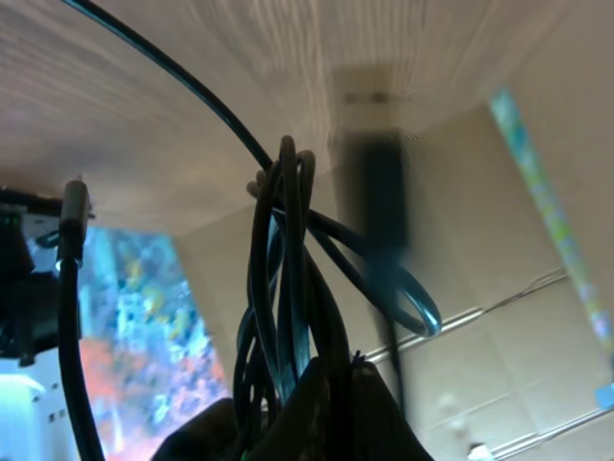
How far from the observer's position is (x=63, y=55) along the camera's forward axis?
12.23 inches

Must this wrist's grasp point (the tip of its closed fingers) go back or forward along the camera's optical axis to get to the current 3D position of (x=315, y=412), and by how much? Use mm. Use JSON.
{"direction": "back", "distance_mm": 27}

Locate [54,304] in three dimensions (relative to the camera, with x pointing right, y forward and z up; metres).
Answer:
(-0.254, 0.445, -0.075)

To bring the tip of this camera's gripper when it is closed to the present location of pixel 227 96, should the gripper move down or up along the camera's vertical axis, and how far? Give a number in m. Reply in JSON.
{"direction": "up", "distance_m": 0.176}

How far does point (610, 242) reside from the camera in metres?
0.70

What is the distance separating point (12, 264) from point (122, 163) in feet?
0.50

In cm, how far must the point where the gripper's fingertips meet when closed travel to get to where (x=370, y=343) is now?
86.9

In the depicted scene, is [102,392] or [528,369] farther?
[102,392]

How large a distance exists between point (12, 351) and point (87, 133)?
21.2 centimetres

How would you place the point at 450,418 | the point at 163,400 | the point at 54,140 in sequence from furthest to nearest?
the point at 163,400, the point at 450,418, the point at 54,140

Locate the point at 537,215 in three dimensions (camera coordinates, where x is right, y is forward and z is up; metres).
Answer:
(0.521, 0.888, 0.033)

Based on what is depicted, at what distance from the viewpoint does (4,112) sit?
1.136 ft

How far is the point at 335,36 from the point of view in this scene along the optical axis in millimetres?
415

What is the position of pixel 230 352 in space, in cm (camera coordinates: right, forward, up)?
(-17.3, 98.5, -28.4)

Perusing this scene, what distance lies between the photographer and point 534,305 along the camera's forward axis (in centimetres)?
87.8

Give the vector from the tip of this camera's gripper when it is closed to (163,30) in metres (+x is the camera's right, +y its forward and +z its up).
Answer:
(-0.115, 0.226, 0.183)

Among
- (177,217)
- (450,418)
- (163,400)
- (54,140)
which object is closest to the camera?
(54,140)

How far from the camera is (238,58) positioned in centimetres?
39.2

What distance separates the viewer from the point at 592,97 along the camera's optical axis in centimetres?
59.7

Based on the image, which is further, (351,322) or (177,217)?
(351,322)

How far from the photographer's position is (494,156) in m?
0.91

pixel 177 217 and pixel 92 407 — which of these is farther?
pixel 92 407

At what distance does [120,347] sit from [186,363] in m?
0.16

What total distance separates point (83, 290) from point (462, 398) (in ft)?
3.01

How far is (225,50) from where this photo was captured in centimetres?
37.3

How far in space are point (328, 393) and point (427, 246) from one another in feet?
2.89

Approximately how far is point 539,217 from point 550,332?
0.846 ft
